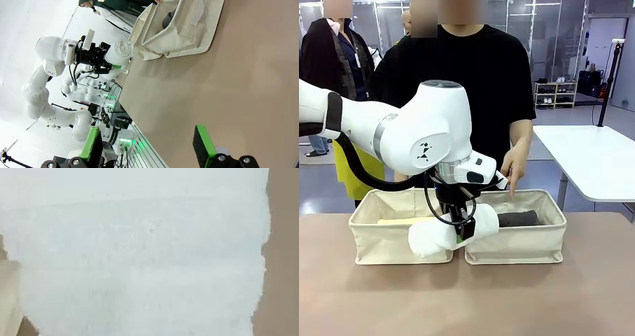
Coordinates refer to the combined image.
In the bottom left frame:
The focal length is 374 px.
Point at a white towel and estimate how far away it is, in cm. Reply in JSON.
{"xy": [135, 276], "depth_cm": 7.9}
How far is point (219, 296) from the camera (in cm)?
8.4
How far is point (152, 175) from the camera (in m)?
0.075
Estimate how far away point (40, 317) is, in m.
0.087
